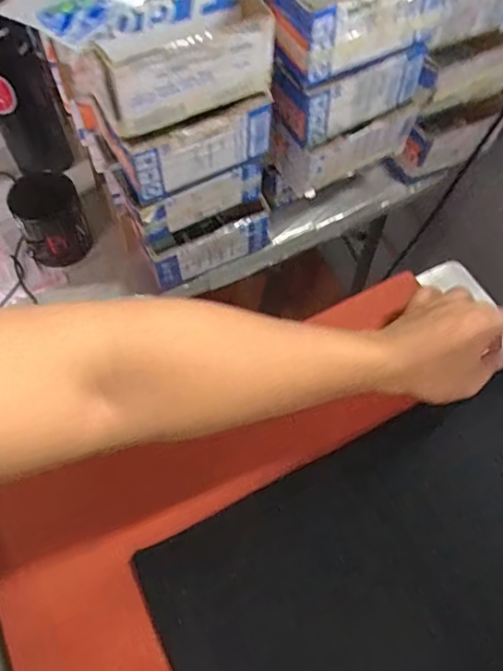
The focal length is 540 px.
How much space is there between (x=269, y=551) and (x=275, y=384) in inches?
7.27

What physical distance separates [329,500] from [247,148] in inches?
13.83

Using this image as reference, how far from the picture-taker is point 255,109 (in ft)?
1.681

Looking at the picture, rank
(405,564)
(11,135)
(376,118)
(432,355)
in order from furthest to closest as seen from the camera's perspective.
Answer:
(11,135) → (376,118) → (405,564) → (432,355)

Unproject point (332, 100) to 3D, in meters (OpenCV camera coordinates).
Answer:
(0.083, -0.242, 0.552)

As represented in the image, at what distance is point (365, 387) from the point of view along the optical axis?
1.305 feet

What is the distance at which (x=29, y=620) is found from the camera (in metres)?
0.429

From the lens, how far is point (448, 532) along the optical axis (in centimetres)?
45.9

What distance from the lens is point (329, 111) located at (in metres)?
0.562

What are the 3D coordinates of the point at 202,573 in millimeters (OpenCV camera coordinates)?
(-40, 191, 447)

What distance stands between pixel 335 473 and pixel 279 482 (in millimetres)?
49

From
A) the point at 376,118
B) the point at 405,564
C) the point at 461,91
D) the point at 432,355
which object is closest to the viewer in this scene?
the point at 432,355

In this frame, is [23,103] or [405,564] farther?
[23,103]

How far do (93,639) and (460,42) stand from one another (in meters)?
0.731

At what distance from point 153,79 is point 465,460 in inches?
16.09

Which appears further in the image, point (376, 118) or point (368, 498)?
point (376, 118)

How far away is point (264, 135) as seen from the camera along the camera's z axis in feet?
1.814

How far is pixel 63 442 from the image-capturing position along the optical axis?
27.5 cm

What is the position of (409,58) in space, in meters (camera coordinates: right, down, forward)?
(0.164, -0.288, 0.558)

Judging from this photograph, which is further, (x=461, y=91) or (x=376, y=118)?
(x=461, y=91)

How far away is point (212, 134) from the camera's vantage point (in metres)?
0.509

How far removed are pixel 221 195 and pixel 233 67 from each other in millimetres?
165

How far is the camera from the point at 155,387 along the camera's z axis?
307mm
